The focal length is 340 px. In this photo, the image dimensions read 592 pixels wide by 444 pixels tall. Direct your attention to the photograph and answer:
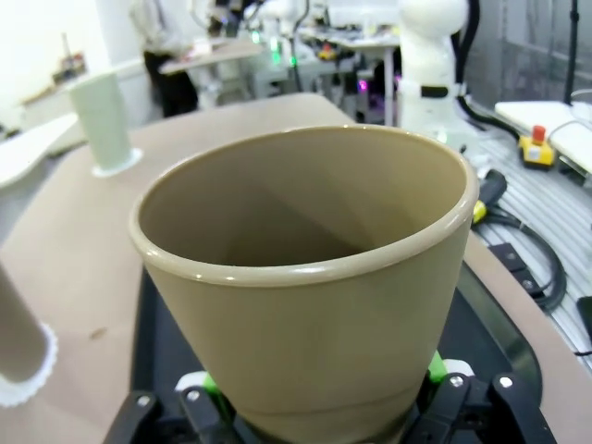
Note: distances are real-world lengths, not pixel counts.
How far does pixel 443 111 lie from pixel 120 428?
67.3cm

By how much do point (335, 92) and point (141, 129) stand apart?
1745 millimetres

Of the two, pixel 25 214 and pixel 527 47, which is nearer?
pixel 25 214

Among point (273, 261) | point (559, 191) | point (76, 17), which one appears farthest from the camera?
point (76, 17)

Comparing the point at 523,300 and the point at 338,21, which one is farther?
the point at 338,21

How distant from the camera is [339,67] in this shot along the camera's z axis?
174.8 centimetres

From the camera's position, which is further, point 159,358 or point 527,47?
point 527,47

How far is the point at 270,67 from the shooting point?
1877 millimetres

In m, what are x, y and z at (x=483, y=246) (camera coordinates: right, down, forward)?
(0.174, 0.018, 0.280)

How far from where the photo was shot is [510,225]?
0.520 meters

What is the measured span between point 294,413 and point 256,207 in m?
0.069

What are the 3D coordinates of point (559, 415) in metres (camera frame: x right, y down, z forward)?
(0.171, 0.123, 0.145)

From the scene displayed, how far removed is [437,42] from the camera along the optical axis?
20.30 inches

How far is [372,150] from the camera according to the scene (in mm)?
108

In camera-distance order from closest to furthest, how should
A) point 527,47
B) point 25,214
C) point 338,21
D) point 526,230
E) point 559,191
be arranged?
point 25,214, point 526,230, point 559,191, point 338,21, point 527,47

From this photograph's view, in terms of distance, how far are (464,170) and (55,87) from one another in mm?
4119

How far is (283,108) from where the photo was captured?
2.121 ft

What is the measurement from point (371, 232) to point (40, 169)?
1.108 metres

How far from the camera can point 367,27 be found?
1.744m

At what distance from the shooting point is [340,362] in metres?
0.066

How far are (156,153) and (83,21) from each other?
3370 millimetres

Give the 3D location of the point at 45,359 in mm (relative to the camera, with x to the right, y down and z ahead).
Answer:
(-216, 114, 217)

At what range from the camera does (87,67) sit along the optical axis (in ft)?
9.531
